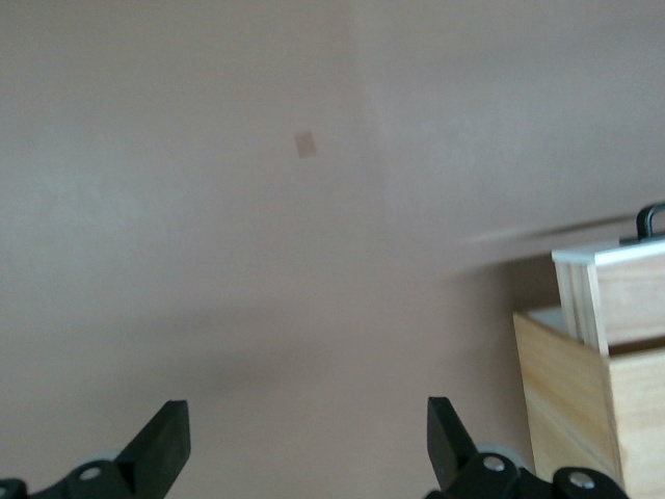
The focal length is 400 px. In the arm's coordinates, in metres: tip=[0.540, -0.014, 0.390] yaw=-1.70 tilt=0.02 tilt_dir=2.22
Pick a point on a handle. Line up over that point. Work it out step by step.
Handle: pixel (645, 217)
Going straight down, the gripper lands at: (332, 270)
Gap right in the image ≈ 0.318 m
Gap up in the image ≈ 0.071 m
Image right, in the arm's axes = (cos(yaw), sin(yaw)) = (cos(-1.70), sin(-1.70)) = (-0.129, -0.992)
Image up, in the arm's axes = (-sin(yaw), cos(yaw)) = (0.992, -0.129)
Move = gap right × image right + gap up × image up = 0.318 × (-0.129, -0.992) + 0.071 × (0.992, -0.129) = (0.029, -0.325) m
Goal = tip + move = (0.540, -0.014) + (0.029, -0.325) = (0.569, -0.339) m
Distance to move = √(0.029² + (-0.325)²) = 0.326 m
Lined up before the move (within 0.02 m)? 0.326 ≥ 0.02, so no
